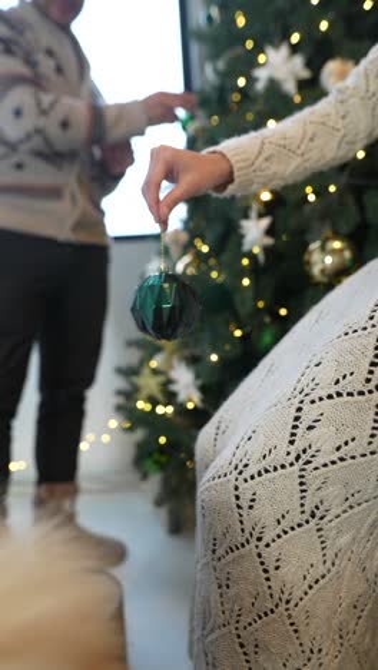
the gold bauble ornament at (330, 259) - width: 0.1 metres
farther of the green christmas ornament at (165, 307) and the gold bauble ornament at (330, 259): the gold bauble ornament
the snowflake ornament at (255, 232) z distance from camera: 2.2 metres
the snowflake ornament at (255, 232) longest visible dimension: 0.1 metres
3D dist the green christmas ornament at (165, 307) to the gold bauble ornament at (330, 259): 0.7 metres
